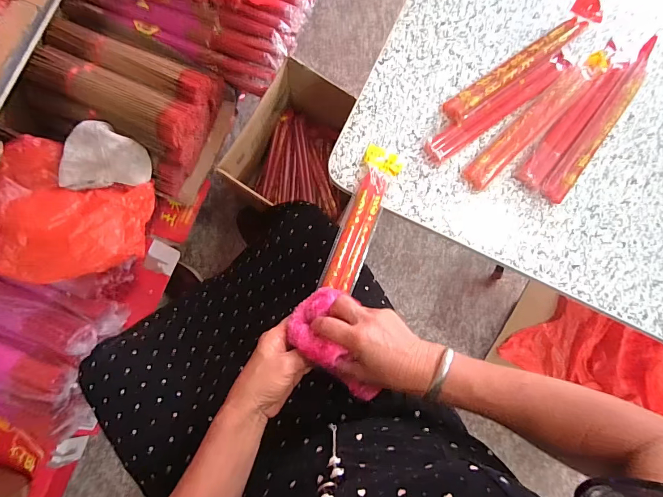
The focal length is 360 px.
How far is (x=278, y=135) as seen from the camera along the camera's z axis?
1.030 meters

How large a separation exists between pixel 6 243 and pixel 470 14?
956 millimetres

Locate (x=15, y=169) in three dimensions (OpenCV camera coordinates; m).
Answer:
(-0.662, -0.167, 0.750)

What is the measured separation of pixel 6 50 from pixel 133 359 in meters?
0.451

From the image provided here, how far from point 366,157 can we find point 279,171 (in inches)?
23.17

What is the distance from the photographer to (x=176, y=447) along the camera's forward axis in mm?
481

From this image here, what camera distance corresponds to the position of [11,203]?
2.452ft

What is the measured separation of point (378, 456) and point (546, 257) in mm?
384

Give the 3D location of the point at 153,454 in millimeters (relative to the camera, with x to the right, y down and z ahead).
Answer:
(-240, 278, 481)

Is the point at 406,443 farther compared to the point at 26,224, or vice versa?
the point at 26,224

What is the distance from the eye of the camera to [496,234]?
0.517 metres

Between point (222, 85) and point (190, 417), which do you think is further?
point (222, 85)

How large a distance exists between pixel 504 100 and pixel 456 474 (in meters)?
0.498

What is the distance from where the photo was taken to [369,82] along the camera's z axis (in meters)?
0.526

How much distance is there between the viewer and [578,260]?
20.62 inches

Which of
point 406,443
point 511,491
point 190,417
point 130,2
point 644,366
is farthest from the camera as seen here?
point 130,2

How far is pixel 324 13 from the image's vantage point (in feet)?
3.944

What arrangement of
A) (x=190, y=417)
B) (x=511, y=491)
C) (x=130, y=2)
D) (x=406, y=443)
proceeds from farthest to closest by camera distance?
(x=130, y=2), (x=190, y=417), (x=406, y=443), (x=511, y=491)

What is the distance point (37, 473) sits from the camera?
90.7 cm

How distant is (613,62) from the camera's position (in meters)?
0.537

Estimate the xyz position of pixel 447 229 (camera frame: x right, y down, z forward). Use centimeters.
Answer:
(16.6, -2.7, 51.1)

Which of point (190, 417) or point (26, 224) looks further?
point (26, 224)

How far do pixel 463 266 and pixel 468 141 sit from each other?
70.0 centimetres
